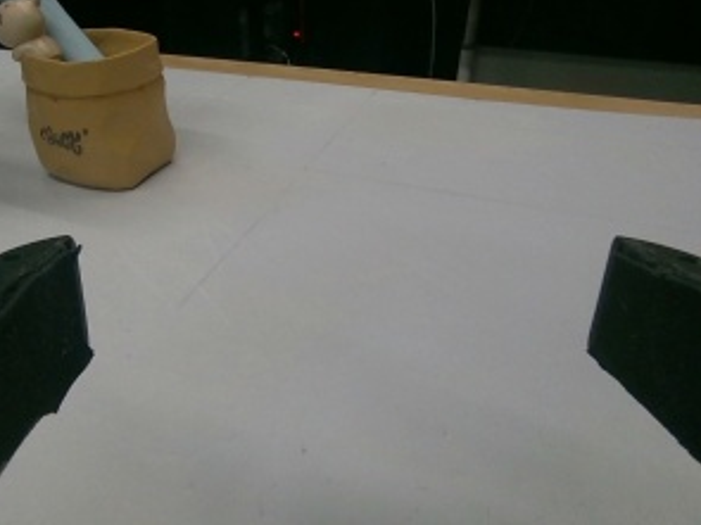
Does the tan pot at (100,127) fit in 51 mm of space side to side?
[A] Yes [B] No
B
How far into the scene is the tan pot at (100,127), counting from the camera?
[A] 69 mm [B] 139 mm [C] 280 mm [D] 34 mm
C
